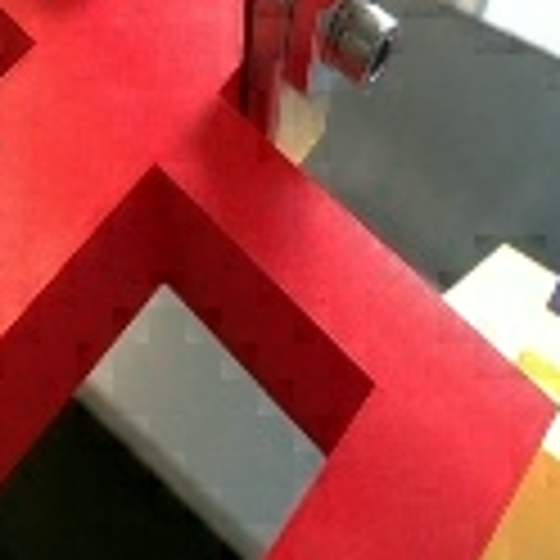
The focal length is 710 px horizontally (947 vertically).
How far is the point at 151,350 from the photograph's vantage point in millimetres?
303

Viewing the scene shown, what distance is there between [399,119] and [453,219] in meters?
0.070

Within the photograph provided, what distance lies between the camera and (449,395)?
0.099 metres

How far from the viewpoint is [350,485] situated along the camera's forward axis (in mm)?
92

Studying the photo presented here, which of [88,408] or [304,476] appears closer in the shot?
[88,408]

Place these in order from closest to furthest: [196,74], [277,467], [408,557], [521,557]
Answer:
1. [408,557]
2. [196,74]
3. [521,557]
4. [277,467]

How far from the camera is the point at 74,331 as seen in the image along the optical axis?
11.2 cm

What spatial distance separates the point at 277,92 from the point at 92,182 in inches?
1.44

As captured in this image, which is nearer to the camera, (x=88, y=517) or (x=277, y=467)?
(x=88, y=517)

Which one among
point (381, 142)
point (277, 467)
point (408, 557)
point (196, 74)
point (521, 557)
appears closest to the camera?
point (408, 557)

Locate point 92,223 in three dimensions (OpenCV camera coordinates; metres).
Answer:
(-0.029, -0.006, 0.105)

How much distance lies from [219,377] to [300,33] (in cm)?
20.6

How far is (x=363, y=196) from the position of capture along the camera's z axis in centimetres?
57.4

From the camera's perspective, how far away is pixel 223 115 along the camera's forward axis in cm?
11.6

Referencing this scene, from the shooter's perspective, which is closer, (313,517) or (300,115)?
(313,517)

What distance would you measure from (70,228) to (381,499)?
5.3 centimetres

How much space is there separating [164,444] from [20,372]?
0.506ft

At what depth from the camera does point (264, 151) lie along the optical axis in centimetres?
11.4

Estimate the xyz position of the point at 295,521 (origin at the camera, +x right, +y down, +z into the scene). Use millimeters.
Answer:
(2, 22, 89)

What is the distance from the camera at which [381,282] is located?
4.17 inches

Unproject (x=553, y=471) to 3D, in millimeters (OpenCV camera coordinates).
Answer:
(87, 46, 245)

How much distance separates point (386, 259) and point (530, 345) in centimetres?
23.8

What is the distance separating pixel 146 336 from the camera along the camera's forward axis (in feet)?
1.010
